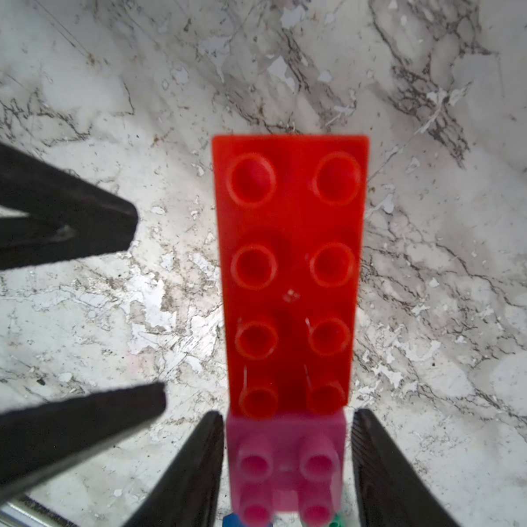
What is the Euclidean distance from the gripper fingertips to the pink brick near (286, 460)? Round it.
~2 cm
